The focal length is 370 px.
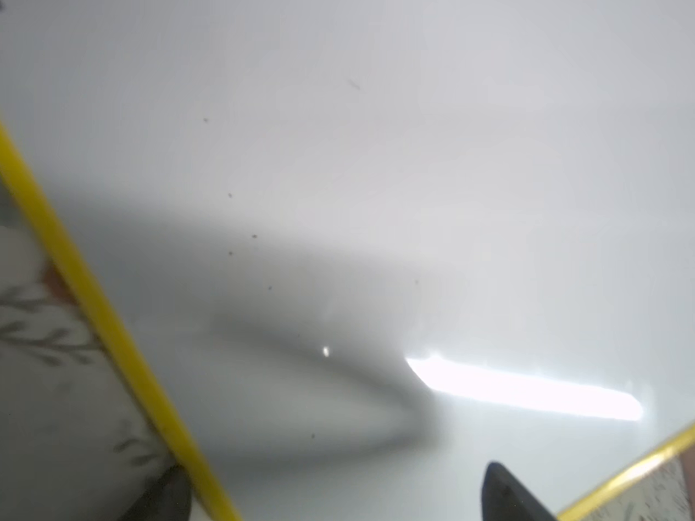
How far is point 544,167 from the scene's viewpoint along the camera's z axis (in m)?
0.113

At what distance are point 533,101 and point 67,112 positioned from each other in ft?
0.395

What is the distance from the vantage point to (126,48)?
0.087 meters

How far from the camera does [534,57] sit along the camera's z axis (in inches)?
4.28

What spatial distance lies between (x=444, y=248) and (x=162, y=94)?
0.268 ft

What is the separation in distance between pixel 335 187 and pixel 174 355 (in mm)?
58

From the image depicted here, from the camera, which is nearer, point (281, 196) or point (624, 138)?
point (281, 196)

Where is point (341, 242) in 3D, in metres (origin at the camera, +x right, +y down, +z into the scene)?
(-0.002, -0.004, 0.099)

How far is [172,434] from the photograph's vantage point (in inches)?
3.56

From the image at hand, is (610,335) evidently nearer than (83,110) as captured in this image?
No

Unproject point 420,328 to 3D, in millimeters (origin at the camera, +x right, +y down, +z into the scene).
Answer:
(21, 19, 107)

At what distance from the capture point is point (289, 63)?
0.095m

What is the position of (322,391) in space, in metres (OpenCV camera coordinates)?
(-0.008, 0.037, 0.108)

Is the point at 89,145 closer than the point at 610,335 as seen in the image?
Yes

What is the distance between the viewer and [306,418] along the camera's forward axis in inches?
4.26

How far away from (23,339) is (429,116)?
10.8 centimetres

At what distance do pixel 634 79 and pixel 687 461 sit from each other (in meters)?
0.490

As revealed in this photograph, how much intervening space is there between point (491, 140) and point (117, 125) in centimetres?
9.8

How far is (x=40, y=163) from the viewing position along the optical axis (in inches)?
3.12

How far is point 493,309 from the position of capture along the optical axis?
4.38 inches

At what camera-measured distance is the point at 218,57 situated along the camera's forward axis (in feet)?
0.300
